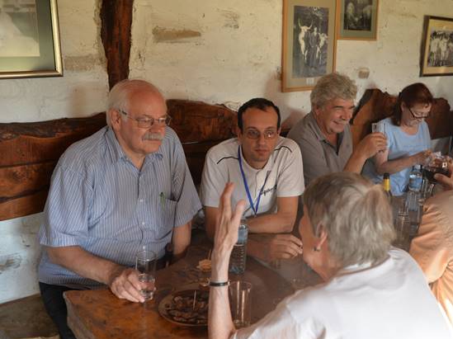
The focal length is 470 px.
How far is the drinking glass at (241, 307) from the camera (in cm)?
155.2
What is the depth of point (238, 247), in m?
1.89
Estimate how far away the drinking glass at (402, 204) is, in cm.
264.4
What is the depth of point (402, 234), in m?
2.42
